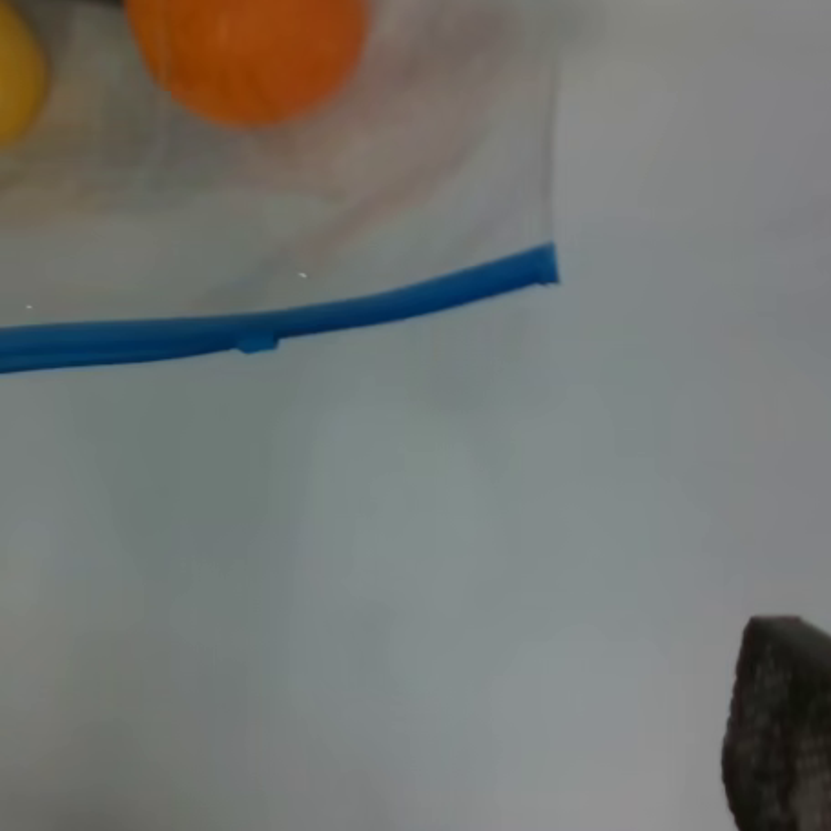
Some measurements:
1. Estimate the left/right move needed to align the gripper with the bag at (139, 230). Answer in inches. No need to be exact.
Left by 2 inches
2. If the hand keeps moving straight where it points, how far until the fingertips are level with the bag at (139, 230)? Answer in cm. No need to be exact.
31 centimetres
